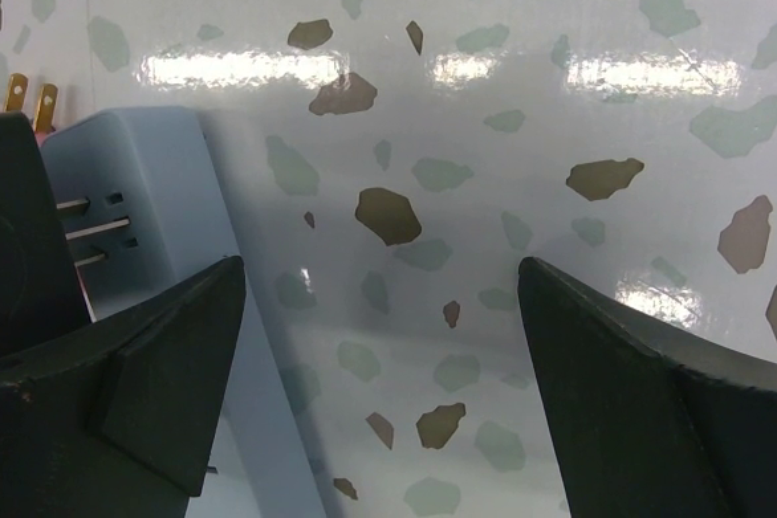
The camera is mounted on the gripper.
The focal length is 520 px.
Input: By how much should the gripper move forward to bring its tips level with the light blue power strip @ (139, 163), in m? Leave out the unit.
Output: 0.014
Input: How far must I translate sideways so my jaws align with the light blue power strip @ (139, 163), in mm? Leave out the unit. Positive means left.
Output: +63
